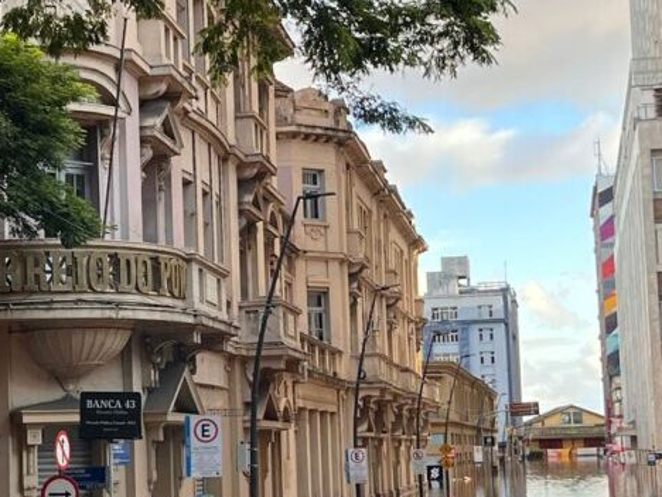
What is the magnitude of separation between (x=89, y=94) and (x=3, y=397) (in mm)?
5590

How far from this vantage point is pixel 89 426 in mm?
24525

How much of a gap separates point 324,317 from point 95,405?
109ft

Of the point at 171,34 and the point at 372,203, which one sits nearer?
the point at 171,34

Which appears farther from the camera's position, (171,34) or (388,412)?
(388,412)

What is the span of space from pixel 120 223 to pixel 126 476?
4.84 meters

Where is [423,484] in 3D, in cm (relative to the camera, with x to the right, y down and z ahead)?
(442, 1128, 7306)

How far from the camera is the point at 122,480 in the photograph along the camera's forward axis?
29.1 meters

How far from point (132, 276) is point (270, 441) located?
18.3m

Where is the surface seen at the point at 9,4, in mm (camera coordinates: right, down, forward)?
(-5782, -4368, 27657)

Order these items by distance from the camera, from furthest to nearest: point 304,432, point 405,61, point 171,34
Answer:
point 304,432, point 171,34, point 405,61

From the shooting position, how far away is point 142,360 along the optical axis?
2968 cm

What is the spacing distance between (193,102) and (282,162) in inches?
824

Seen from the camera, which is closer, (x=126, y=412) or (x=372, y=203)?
(x=126, y=412)

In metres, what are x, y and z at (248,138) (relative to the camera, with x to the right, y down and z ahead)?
(-2.23, -2.97, 41.40)

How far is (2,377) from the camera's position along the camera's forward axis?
27271 mm

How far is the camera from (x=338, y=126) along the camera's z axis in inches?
2221

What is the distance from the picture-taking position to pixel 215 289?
32276mm

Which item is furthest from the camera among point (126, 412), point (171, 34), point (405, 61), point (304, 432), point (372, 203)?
point (372, 203)

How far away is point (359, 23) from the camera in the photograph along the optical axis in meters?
16.1

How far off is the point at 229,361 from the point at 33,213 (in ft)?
49.1

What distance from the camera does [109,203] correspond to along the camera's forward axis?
28837 mm

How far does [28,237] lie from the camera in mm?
26664
